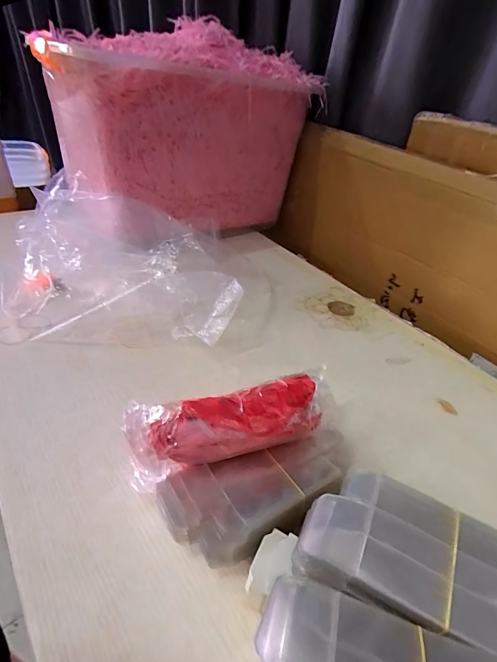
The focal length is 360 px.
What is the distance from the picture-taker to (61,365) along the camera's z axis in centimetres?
53.1

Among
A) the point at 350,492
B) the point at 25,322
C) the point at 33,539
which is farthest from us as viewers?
the point at 25,322

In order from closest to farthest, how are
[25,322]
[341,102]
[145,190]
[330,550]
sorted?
[330,550] → [25,322] → [145,190] → [341,102]

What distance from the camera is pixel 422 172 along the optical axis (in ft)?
2.380

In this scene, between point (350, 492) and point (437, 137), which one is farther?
point (437, 137)

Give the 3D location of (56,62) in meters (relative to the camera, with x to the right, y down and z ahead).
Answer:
(-0.334, -0.468, 0.629)

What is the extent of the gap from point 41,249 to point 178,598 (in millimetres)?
610

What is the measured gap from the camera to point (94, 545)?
13.89 inches

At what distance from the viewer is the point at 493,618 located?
25.9cm

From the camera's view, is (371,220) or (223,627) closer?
(223,627)

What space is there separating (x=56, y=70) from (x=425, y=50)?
734 mm

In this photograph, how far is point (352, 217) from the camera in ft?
2.999

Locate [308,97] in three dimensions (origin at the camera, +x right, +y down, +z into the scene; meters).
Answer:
(0.137, -0.536, 0.829)

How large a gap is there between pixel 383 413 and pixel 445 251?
416 mm

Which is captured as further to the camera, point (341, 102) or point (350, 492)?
point (341, 102)

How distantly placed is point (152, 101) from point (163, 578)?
70.7 centimetres

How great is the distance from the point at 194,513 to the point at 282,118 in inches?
33.33

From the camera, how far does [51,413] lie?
1.500 feet

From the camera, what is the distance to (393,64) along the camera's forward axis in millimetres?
769

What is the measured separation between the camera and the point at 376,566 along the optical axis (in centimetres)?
27.7

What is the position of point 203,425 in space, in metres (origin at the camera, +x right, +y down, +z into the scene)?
(-0.043, 0.091, 0.348)

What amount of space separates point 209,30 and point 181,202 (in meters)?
0.382

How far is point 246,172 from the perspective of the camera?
886mm
